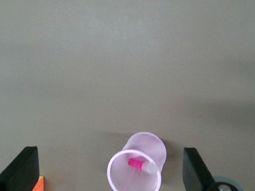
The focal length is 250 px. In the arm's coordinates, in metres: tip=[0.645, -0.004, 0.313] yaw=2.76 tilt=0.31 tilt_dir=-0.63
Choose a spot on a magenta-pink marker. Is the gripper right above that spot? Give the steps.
Magenta-pink marker: at (137, 163)
Where the gripper would land: (171, 99)
Offset right in the image ≈ -0.065 m
Offset up in the image ≈ -0.123 m
Image right, in the arm's axes = (cos(yaw), sin(yaw)) = (cos(2.76), sin(2.76)) = (-0.928, 0.372)
Image up, in the arm's axes = (-sin(yaw), cos(yaw)) = (-0.372, -0.928)
Move = offset right × image right + offset up × image up = -0.065 × (-0.928, 0.372) + (-0.123) × (-0.372, -0.928) = (0.106, 0.090) m
New position = tip + move = (0.645, -0.004) + (0.106, 0.090) = (0.751, 0.086) m
Length of the move = √(0.106² + 0.090²) = 0.139 m
Lined up (within 0.02 m)? 0.139 ≥ 0.02, so no
